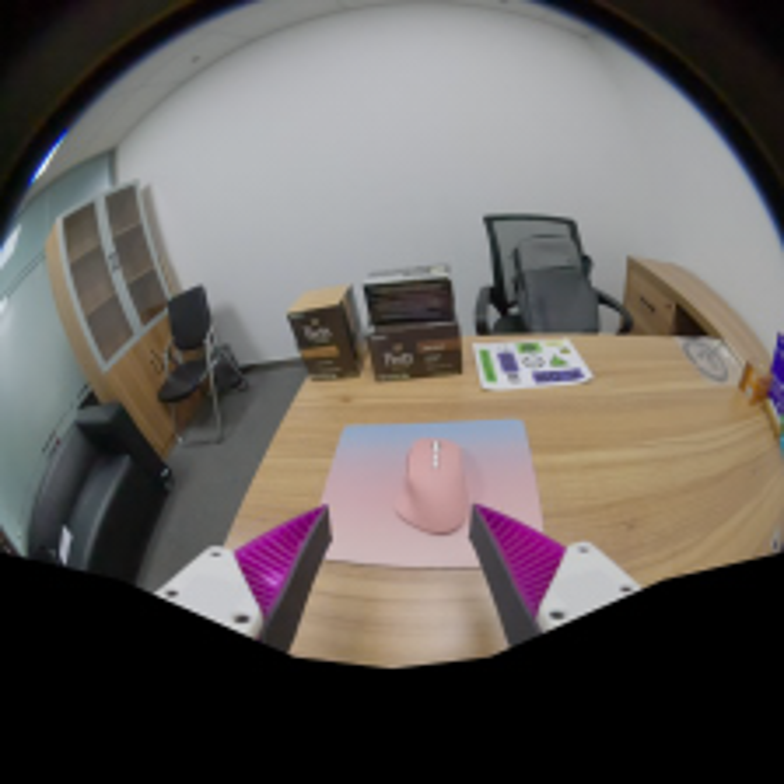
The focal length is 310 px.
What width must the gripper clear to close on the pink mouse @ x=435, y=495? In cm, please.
6.5
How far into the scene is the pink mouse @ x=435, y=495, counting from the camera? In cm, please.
30.8
